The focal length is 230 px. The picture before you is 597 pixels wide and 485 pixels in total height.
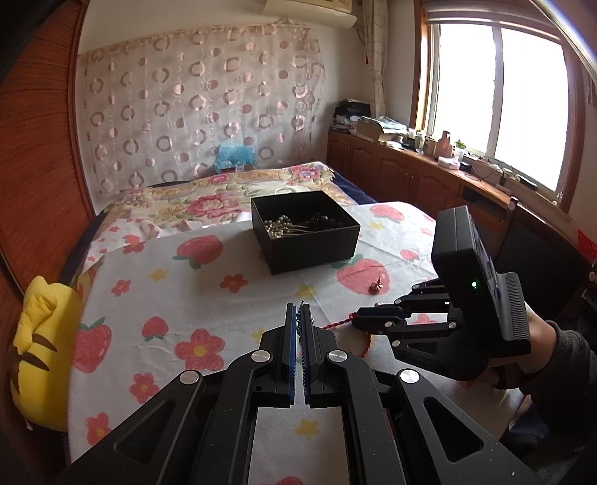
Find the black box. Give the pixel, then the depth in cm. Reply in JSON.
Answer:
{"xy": [310, 254], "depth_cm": 30.2}

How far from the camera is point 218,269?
30.4 cm

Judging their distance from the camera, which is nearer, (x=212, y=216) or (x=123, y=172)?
(x=212, y=216)

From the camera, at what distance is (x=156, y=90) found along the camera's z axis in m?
1.27

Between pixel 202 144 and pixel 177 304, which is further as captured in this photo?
pixel 202 144

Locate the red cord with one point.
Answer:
(338, 324)

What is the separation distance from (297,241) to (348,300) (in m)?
0.10

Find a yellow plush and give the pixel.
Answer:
[41,336]

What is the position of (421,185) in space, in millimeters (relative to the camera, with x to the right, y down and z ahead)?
(834, -462, 1347)

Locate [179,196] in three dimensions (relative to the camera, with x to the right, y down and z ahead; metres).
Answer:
(-0.676, -0.329, 1.155)

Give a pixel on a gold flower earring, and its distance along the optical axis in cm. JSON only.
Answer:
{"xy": [375, 286], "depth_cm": 28.6}

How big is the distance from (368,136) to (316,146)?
642mm

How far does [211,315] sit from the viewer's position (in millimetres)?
243

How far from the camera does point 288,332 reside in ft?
0.32

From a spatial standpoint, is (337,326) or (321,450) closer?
(321,450)

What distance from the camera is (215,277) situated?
0.956ft

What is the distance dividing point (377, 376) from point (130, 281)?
1.111 ft

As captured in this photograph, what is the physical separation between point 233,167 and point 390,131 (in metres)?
1.33

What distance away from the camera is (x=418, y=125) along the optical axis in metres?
1.61

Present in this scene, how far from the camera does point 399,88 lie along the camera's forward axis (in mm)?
1579

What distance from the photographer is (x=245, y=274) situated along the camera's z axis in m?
0.30
